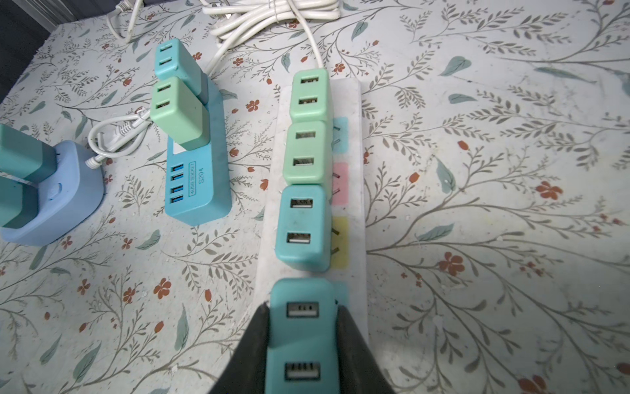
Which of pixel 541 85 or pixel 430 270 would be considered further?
pixel 541 85

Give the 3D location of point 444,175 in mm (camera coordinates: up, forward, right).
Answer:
(13, 185, 119)

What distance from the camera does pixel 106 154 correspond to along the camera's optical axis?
0.255 m

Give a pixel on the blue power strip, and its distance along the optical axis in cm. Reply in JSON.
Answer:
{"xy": [200, 184], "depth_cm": 19.8}

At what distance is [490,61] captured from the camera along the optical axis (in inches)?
8.47

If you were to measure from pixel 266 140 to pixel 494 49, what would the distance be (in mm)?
245

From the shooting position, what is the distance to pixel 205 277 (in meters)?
0.199

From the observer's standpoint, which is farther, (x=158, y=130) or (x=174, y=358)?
(x=158, y=130)

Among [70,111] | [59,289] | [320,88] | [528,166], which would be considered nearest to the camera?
[320,88]

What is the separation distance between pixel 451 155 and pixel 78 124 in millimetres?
482

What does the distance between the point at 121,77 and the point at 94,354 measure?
13.85 inches

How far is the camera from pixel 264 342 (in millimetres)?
72

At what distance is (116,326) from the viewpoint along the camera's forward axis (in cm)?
20.0

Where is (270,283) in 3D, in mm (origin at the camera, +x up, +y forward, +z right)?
(-60, 154, -23)

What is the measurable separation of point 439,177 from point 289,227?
0.468 feet

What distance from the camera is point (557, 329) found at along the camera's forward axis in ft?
0.450

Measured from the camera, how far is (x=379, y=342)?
154mm

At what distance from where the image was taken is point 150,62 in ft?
1.124
